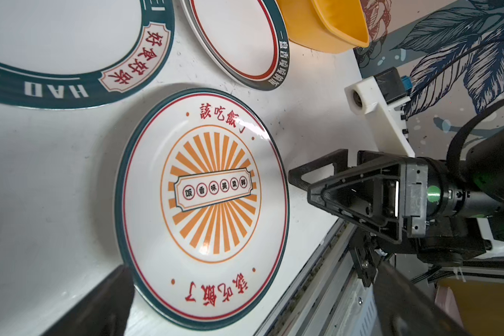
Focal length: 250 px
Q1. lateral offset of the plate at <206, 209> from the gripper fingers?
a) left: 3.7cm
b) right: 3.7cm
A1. a)

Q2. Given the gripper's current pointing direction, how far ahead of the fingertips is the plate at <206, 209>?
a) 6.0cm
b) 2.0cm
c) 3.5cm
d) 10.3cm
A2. d)

